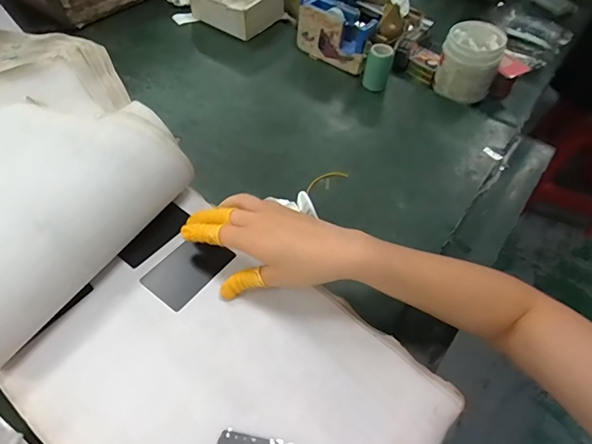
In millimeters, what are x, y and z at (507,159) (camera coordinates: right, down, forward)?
(313, -93, 618)

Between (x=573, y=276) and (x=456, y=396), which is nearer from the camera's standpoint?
(x=456, y=396)

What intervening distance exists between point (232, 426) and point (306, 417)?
6.1cm

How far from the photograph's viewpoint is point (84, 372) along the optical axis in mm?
352

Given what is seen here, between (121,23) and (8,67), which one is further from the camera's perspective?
(121,23)

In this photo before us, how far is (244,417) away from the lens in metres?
0.342

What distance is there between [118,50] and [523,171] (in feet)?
2.209

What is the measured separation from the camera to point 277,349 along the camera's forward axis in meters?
0.381

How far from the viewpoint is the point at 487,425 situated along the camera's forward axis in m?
1.167

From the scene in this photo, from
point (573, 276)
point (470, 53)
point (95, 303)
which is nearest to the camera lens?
point (95, 303)

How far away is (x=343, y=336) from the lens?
0.393m

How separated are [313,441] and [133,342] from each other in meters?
0.177

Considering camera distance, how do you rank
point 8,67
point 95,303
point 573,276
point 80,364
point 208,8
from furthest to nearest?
point 573,276, point 208,8, point 8,67, point 95,303, point 80,364

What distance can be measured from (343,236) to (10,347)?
0.280m

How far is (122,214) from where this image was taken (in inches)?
15.56

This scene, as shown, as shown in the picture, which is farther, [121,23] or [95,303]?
[121,23]

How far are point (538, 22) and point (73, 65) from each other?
82.5 cm

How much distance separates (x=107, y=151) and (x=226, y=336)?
0.211 m

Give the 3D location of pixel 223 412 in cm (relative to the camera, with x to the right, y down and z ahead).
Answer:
(-5.9, 15.6, 34.3)

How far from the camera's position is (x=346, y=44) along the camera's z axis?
71.5cm

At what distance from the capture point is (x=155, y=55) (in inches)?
27.55

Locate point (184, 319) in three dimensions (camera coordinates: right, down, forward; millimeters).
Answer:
(-105, 91, 393)

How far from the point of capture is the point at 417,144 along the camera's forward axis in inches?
23.53
